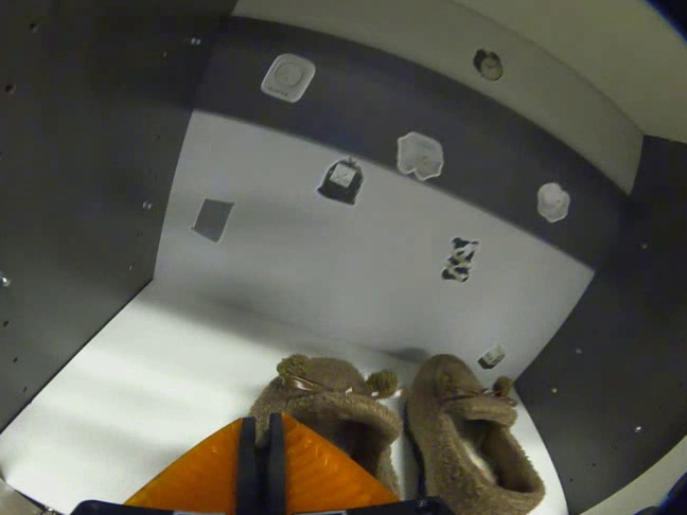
Prompt: Checking: how far is pixel column 267, row 55 from the back panel at column 347, row 241, in cm? Digits only. Not visible? Then just say null.
Response: 20.9

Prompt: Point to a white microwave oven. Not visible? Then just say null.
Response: null

